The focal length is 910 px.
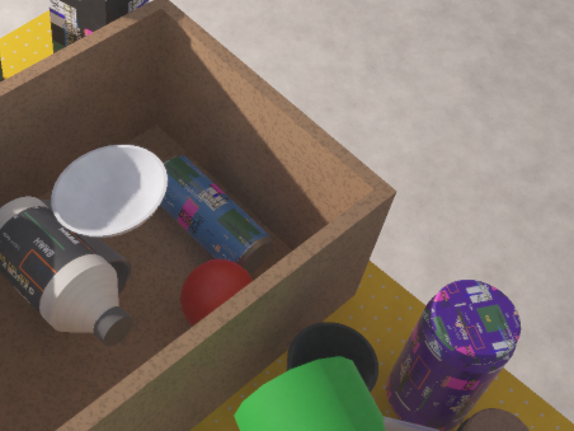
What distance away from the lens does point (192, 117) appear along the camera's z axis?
917mm

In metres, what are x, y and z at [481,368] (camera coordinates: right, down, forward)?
(0.150, 0.118, 0.718)

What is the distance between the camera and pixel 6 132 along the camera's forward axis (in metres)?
0.799

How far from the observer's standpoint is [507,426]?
28.77 inches

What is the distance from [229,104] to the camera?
2.796 feet

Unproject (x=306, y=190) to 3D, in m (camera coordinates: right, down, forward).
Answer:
(0.018, -0.023, 0.834)

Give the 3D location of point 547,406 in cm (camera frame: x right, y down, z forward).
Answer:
(23.9, 17.5, 85.8)

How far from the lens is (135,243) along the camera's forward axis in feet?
2.923

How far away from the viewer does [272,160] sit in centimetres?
85.0

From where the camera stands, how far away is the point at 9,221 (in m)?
0.725

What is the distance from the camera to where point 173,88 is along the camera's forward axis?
0.913 m

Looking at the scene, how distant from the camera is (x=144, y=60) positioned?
34.80 inches
